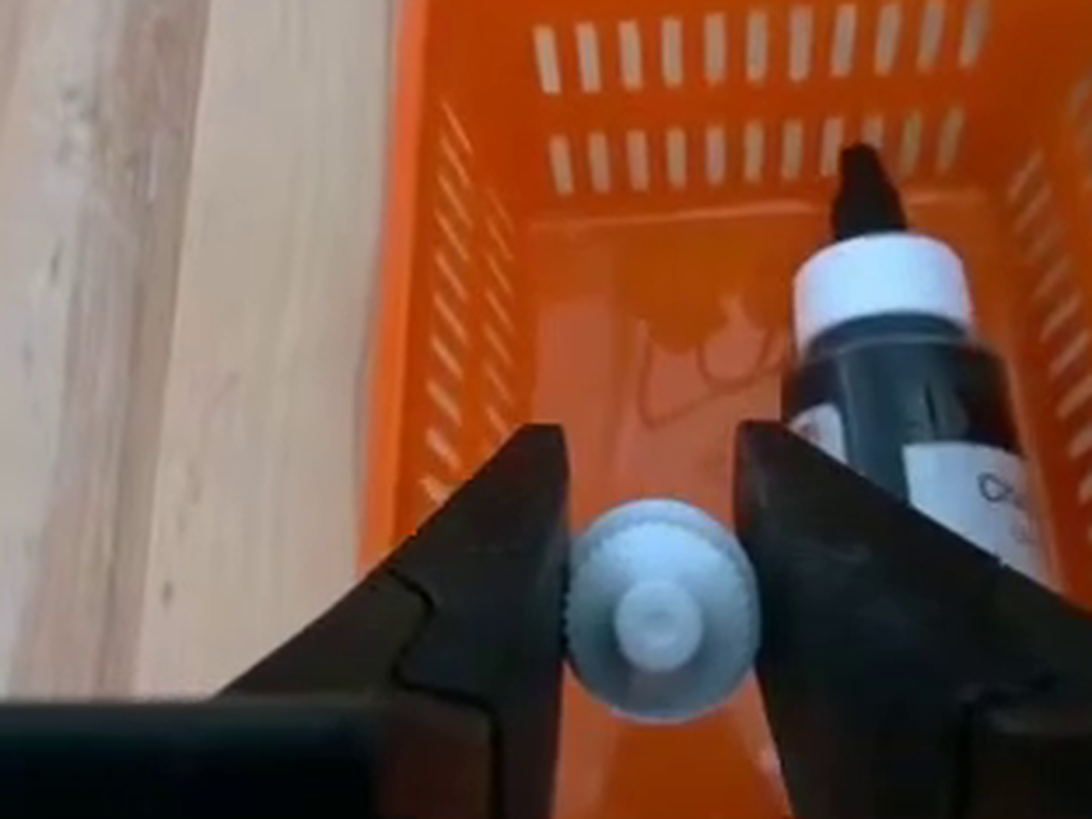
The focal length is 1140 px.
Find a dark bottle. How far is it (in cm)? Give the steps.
Pixel: (908, 393)
Edges: (784, 401), (992, 353)
Size in the image = sqrt((992 - 784)^2 + (401 - 353)^2) = 213 px
Physical size ≈ 3.0 cm
Distance = focal length * physical size / size in the image = 1140 * 3.0 / 213 = 16.1 cm
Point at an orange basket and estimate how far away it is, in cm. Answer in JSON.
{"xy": [460, 306], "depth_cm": 17.5}
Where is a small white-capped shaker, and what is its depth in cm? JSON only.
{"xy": [659, 614], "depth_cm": 8.7}
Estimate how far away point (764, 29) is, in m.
0.186
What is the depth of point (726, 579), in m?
0.090
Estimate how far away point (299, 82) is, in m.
0.249
